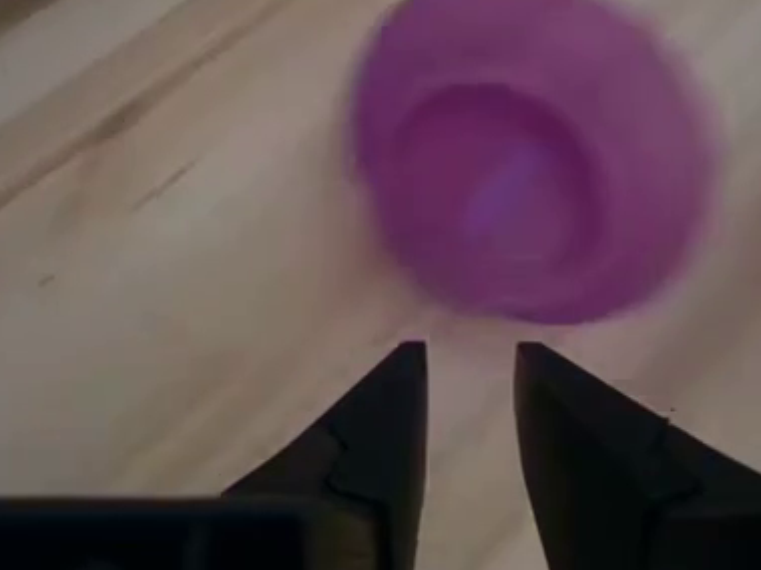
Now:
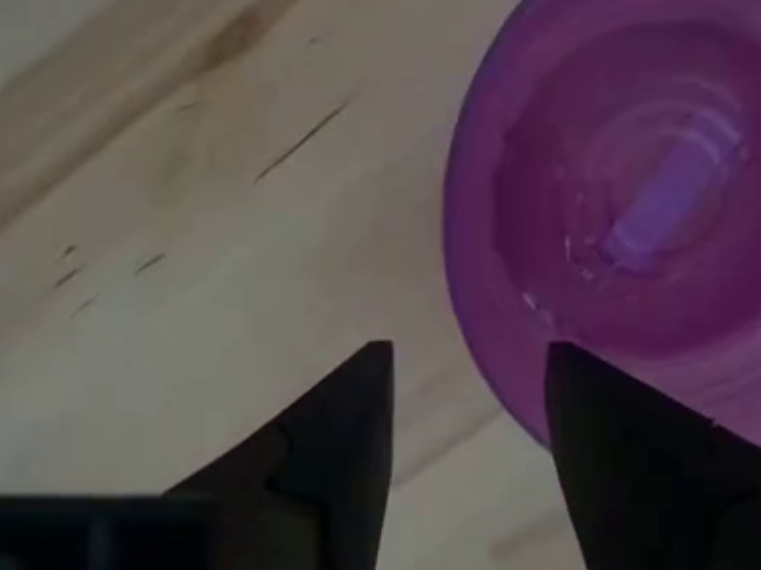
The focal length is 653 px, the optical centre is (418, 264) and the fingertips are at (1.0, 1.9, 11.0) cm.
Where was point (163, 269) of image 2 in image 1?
[59, 282]
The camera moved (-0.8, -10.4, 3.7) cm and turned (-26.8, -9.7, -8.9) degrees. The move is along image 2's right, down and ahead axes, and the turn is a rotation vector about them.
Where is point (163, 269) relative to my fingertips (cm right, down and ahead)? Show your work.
In image 1: (59, 282)
Lens distortion: small
With the camera's turn undone = (59, 282) rotated by (26.8, 9.7, 8.9) degrees = (186, -84)
Parallax in y = -84 − 269 = -353 px
Pixels from centre = -84 − 264 = -348 px
Depth = (focal length × move down − pixels from centre × move ahead) / parallax = (653 × (-10.4) − (-348) × 3.7) / (-353) = (-6791.2 − (-1287.6)) / (-353) = -5503.6 / (-353) = 15.6 cm
Right of the camera = (x − centre x) × depth / focal length = (163 − 418) × 15.6 / 653 = -6.1 cm
Down from the camera = (y − centre y) × depth / focal length = (269 − 264) × 15.6 / 653 = 0.1 cm
Offset = (right, down, depth) − fingertips = (-6.1, 0.1, 15.6) − (1.0, 1.9, 11.0) = (-7.1, -1.8, 4.6) cm
Is that point where the fingertips would close? no
